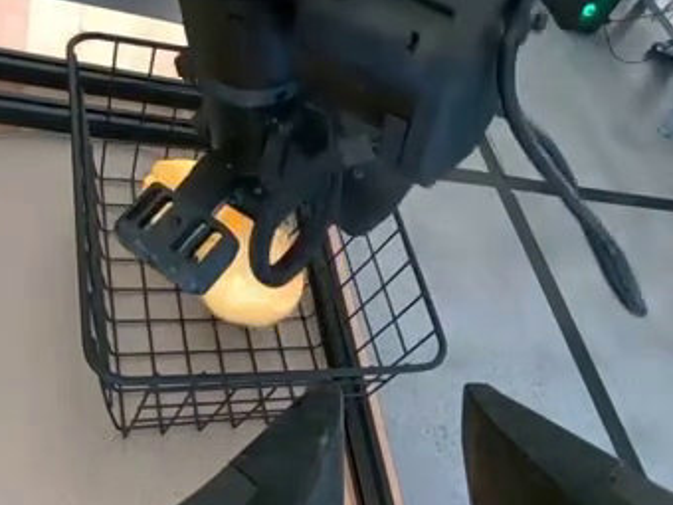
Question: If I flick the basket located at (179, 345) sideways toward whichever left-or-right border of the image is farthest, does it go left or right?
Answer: Right.

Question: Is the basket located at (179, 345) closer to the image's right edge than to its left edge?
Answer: No.

